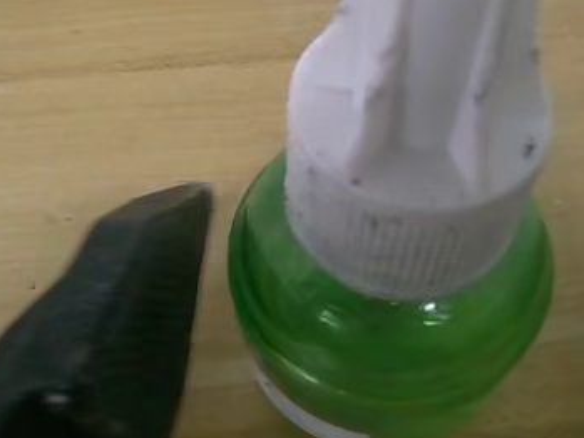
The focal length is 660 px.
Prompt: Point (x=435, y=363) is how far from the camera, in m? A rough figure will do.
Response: Point (x=435, y=363) sits about 0.07 m away.

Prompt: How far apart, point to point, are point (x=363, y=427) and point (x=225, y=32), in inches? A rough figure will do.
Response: Roughly 4 in.

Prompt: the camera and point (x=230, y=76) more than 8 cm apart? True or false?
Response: true

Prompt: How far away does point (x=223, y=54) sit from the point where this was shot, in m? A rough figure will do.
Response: Somewhere near 0.14 m.

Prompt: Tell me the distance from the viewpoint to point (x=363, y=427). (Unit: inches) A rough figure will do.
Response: Its depth is about 3 in.

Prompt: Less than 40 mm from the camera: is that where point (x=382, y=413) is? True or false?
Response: false

